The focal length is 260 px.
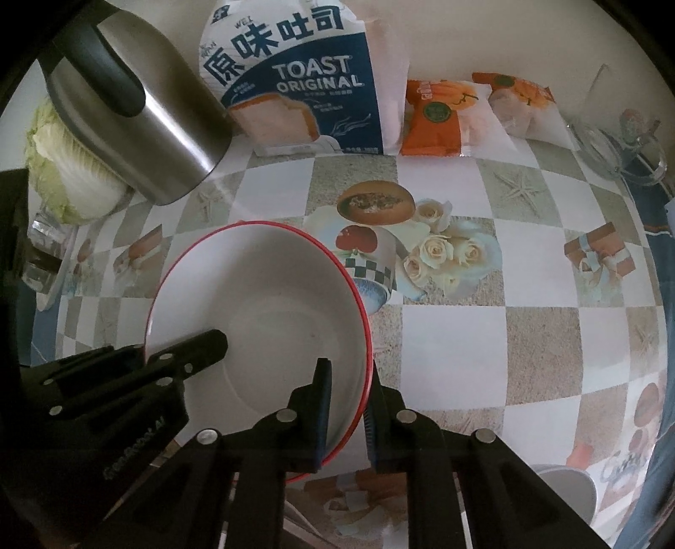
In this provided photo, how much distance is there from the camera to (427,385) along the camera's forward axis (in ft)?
0.450

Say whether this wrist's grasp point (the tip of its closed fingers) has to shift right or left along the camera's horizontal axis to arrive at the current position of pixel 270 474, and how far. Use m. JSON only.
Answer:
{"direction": "left", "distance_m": 0.019}

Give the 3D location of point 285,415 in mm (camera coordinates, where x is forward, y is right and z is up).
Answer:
(77, -19, -39)

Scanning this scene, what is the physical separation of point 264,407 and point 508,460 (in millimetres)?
136

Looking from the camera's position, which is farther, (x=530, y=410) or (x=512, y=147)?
(x=512, y=147)

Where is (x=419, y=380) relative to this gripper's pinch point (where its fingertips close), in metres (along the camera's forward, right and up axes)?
(0.009, 0.043, -0.011)

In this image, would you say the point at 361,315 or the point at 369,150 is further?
the point at 369,150

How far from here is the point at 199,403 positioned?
121mm

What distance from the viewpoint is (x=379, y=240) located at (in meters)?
0.164

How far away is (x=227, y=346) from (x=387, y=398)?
0.351 feet

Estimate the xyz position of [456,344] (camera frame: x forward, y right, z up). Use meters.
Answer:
(0.140, 0.067, -0.028)

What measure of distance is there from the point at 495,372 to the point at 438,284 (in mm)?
65

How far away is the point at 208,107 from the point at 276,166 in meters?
0.108

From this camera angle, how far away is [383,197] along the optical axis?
172mm

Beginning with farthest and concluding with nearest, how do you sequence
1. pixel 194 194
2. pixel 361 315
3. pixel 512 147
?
pixel 194 194
pixel 512 147
pixel 361 315

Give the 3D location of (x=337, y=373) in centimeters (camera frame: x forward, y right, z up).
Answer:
(14.1, -0.3, -4.3)

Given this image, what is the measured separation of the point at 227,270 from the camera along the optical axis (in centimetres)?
13.4

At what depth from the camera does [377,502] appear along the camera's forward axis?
0.404ft

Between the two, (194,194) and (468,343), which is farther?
(194,194)

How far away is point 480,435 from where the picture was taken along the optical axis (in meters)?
0.065

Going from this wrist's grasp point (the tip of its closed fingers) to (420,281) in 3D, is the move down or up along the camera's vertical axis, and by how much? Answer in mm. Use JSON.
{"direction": "up", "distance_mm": 46}

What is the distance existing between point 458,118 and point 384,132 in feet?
0.192

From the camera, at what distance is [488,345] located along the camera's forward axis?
0.136m

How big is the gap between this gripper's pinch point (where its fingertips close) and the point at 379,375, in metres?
0.026

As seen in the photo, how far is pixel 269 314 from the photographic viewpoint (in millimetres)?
158

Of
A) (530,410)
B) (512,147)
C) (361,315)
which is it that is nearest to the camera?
(361,315)

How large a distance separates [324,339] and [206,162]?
21.2 centimetres
